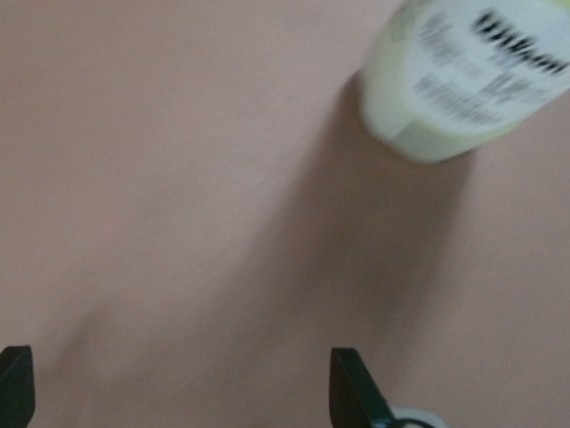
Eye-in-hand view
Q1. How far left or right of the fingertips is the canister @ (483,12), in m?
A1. It's 0.091 m right.

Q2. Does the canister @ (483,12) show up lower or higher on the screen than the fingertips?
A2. The canister @ (483,12) is higher in the photo.

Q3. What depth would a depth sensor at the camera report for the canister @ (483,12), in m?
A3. Its depth is about 0.149 m.

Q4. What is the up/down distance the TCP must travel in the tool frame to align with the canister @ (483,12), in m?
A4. The canister @ (483,12) is 0.115 m up.

